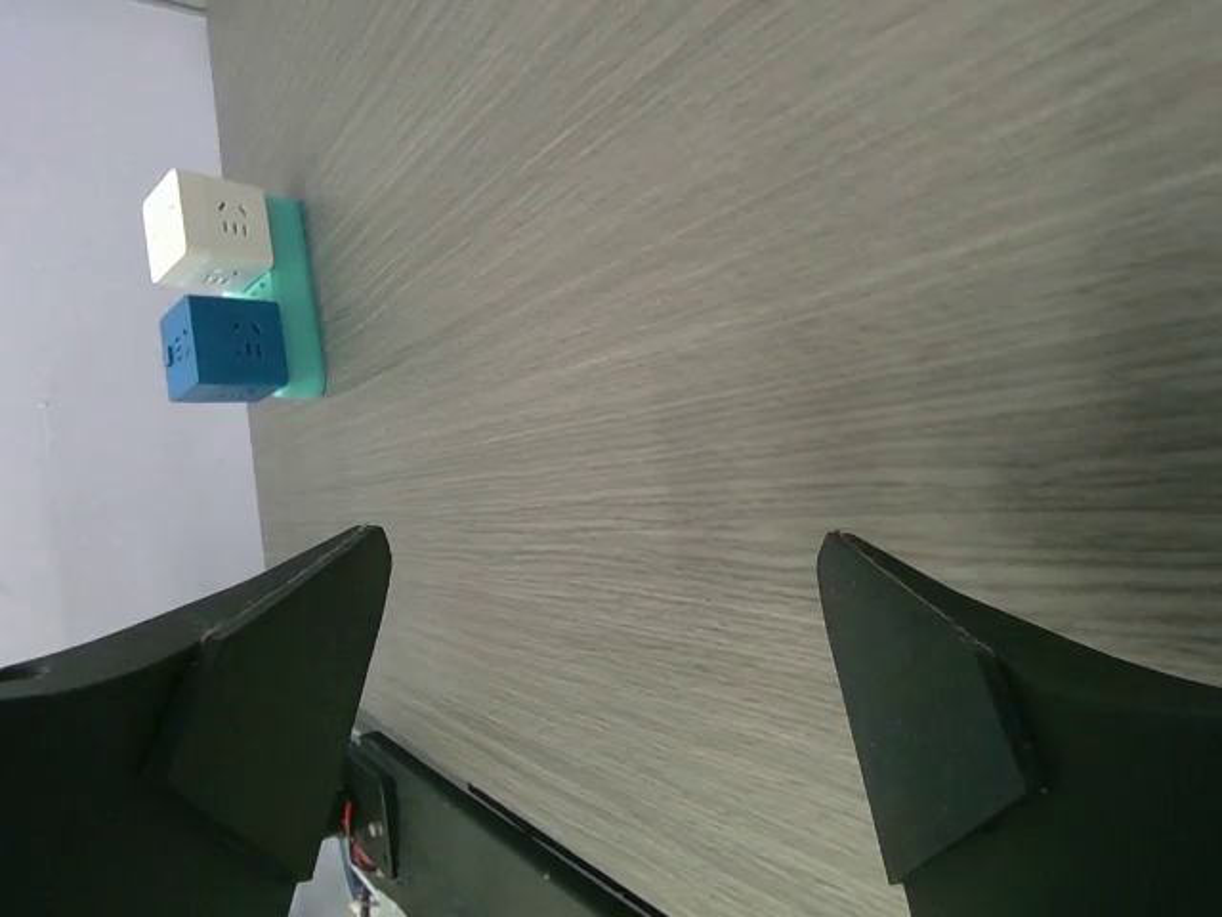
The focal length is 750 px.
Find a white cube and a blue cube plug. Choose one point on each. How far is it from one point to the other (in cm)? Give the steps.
White cube: at (205, 224), depth ~ 48.5 cm
Blue cube plug: at (222, 344), depth ~ 48.0 cm
Difference across the image ~ 8.1 cm
Depth difference = 48.5 - 48.0 = 0.5 cm
Distance = sqrt(difference across the image**2 + depth difference**2) = sqrt(8.1**2 + 0.5**2) = 8.1 cm
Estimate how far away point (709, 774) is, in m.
0.232
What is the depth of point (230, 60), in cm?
65.1
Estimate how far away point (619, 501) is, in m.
0.256
